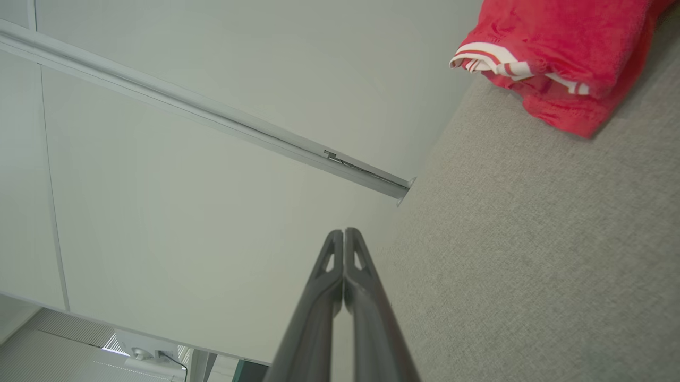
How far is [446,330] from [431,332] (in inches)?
0.82

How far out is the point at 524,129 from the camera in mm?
231

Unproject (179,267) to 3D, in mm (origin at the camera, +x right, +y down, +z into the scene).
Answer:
(-588, 210, 961)

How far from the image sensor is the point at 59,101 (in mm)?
705

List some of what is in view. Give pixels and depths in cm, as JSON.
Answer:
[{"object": "garment", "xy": [552, 48], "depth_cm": 17.0}]

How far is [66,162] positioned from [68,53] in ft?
1.087

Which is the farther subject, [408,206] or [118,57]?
[118,57]

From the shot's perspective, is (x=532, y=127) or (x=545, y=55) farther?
(x=532, y=127)

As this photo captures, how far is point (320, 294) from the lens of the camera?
7.3 cm

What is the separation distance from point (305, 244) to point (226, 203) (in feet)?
0.940

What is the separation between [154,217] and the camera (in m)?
0.868

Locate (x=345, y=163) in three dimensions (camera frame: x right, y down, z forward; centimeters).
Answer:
(1.9, -13.9, 75.4)

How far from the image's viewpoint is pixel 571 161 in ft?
0.580

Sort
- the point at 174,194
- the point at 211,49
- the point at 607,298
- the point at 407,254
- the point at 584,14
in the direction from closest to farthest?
the point at 607,298, the point at 584,14, the point at 407,254, the point at 211,49, the point at 174,194

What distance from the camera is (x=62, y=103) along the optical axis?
70.9 centimetres

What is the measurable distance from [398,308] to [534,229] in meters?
0.181

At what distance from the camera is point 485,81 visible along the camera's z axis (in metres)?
0.331

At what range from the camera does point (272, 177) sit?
0.785 meters
